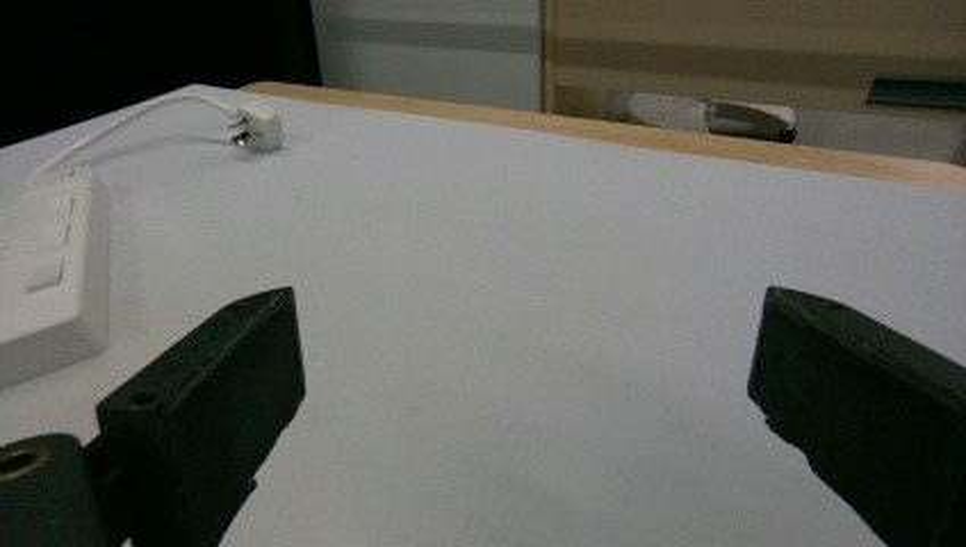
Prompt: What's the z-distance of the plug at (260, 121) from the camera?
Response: 411 millimeters

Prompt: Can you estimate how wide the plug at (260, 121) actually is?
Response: 33 millimeters

